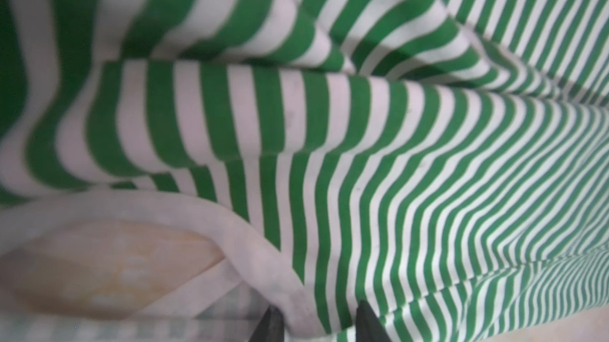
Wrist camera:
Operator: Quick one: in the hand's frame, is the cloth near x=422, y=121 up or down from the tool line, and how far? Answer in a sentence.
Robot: Measured in the wrist cam image, the cloth near x=422, y=121's vertical distance from the end effector's aim line is 7.1 centimetres up.
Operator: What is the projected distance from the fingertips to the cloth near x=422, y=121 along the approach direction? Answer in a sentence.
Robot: Only counting the approach direction, the cloth near x=422, y=121 is forward of the fingertip plane by 0.9 centimetres.
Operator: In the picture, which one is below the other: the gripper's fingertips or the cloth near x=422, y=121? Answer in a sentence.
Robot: In the picture, the gripper's fingertips are below the cloth near x=422, y=121.
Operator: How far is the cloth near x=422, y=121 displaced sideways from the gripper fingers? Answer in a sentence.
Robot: The off-center distance of the cloth near x=422, y=121 from the gripper centerline is 3.2 centimetres to the right.
